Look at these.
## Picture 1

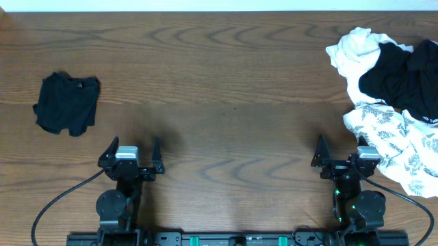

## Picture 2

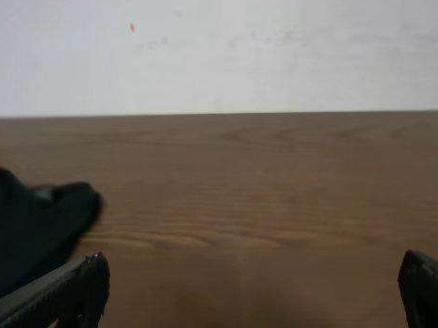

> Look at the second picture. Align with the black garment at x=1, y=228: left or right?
Left
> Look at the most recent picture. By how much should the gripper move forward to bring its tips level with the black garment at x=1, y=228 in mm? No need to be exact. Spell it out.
One hundred sixty-nine millimetres
